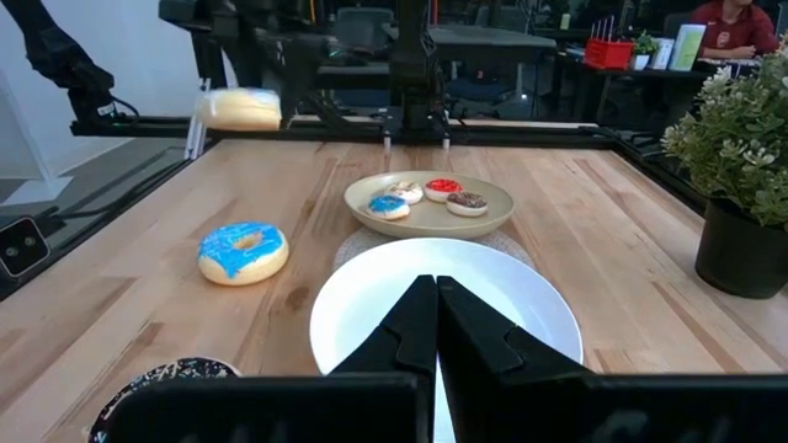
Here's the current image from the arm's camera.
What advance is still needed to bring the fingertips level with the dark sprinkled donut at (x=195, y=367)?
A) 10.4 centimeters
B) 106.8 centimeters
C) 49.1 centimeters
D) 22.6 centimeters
A
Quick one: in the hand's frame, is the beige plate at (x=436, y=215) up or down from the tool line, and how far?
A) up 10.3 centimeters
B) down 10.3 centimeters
B
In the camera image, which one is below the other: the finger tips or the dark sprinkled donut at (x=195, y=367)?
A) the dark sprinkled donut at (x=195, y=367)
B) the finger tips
A
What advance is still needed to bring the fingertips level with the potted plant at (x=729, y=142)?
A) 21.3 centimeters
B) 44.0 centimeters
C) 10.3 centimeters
A
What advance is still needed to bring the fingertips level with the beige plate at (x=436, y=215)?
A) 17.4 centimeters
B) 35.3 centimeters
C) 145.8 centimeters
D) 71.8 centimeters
B
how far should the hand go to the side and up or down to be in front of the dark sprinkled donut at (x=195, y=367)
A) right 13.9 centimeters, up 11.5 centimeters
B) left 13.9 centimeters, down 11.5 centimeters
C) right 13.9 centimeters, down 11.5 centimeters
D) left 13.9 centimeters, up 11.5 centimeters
B
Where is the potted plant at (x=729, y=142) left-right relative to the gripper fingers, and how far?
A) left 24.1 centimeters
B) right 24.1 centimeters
B
